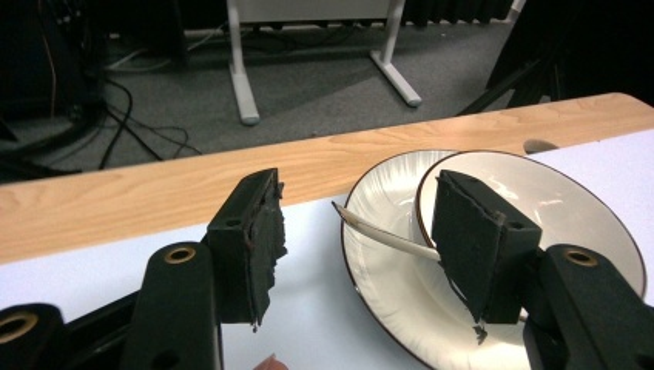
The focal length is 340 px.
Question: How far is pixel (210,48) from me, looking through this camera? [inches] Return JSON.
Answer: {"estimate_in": 68}

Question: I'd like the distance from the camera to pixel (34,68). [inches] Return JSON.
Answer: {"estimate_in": 40}

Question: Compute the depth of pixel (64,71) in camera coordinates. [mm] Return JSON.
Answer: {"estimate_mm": 1049}

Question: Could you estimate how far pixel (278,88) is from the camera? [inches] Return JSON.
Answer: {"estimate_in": 60}

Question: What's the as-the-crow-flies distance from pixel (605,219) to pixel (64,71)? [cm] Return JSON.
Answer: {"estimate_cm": 137}

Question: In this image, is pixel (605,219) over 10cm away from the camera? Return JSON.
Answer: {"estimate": true}

